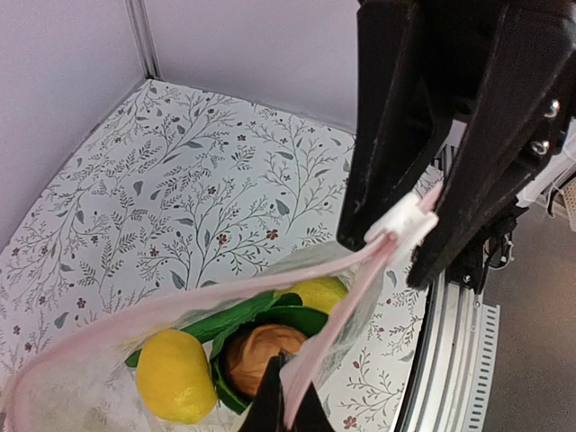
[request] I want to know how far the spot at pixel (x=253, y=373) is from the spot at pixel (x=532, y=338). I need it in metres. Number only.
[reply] 0.507
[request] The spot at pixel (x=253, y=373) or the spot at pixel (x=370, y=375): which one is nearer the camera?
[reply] spot at pixel (x=253, y=373)
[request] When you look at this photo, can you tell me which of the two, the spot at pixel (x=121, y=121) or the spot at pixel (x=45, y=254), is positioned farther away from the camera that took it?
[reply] spot at pixel (x=121, y=121)
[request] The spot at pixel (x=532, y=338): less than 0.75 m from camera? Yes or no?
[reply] Yes.
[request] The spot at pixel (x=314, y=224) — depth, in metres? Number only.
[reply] 0.472
